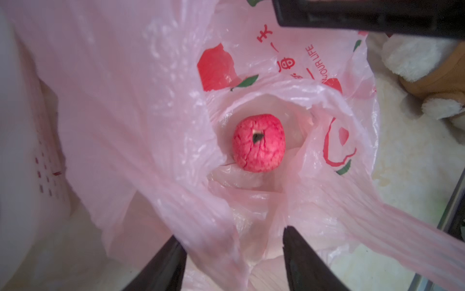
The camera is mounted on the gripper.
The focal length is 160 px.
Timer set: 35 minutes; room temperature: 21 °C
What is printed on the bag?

Red fruit-like shapes and lettering

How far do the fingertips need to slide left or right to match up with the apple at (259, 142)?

My estimate is 2.7cm right.

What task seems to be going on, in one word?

Bagging

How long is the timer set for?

The timer is set for 35 minutes.

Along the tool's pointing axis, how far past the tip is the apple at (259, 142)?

The apple at (259, 142) is 8.8cm ahead.

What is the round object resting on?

It is resting on a thin plastic bag.

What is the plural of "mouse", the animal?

Mice

